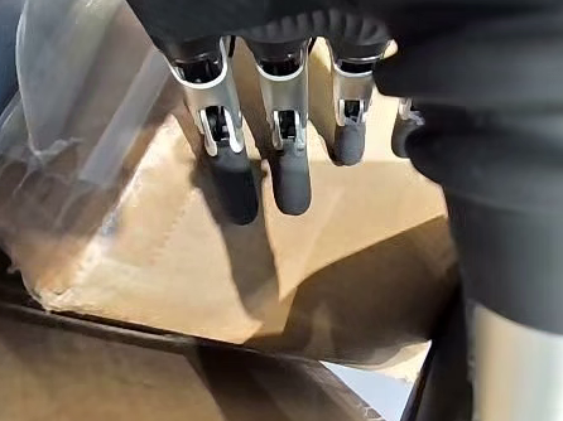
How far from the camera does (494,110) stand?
0.156ft

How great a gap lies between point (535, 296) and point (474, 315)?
0.044ft

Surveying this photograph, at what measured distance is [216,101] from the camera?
12.7cm

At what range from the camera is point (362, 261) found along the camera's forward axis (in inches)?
8.16

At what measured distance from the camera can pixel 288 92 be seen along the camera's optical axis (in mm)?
137

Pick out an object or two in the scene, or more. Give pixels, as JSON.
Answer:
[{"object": "cardboard box", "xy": [153, 246]}]

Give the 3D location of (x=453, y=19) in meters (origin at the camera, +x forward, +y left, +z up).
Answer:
(0.048, -0.021, 0.023)

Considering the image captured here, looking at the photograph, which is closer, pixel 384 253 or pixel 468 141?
pixel 468 141

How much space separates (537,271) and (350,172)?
13.9 centimetres

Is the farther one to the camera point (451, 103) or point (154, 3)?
point (154, 3)

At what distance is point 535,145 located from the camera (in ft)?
0.149

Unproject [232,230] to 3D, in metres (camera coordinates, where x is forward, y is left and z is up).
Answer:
(0.173, 0.021, -0.009)

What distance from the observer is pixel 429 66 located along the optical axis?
0.167 feet

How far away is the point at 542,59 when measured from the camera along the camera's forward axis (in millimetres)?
42

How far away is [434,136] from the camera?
5.7 cm

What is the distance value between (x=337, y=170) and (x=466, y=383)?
10.6 centimetres

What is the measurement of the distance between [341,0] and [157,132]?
3.97 inches

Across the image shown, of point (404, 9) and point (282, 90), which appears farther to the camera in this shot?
point (282, 90)
